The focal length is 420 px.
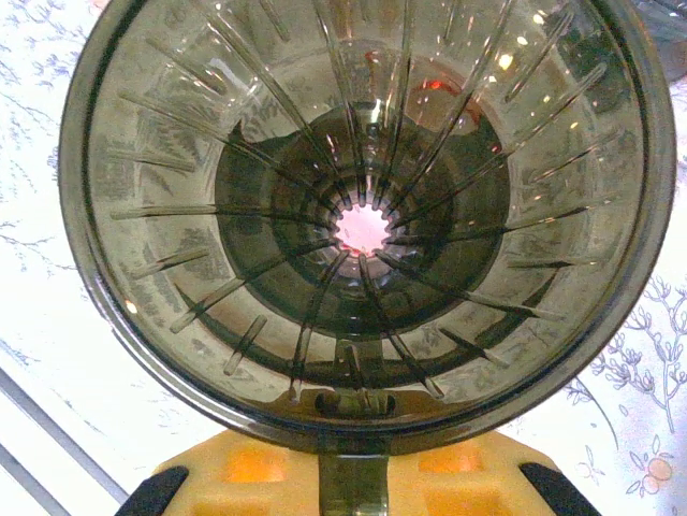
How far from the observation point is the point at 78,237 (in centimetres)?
7.7

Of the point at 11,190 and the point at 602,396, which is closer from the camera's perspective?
the point at 602,396

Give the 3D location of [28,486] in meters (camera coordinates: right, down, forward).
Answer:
(-0.186, 0.133, 0.242)

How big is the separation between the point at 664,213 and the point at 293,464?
3.08 inches

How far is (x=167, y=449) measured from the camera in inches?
9.60

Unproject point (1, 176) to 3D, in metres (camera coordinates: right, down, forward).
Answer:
(-0.233, -0.054, 0.279)

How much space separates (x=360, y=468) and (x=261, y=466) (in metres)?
0.02

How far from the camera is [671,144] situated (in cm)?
7.8

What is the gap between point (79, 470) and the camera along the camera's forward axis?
0.24 meters

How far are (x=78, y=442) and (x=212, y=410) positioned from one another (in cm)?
23.7

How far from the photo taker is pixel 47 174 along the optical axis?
27.8cm

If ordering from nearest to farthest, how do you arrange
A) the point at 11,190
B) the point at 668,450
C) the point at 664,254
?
1. the point at 668,450
2. the point at 664,254
3. the point at 11,190

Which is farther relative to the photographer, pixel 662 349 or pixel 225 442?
pixel 662 349

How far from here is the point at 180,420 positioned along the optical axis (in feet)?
0.81

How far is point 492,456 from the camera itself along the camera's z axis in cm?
6.5

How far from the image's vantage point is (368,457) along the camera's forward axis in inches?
2.57

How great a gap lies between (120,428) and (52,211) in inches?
5.81

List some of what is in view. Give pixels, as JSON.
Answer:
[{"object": "dark green dripper", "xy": [365, 215]}]
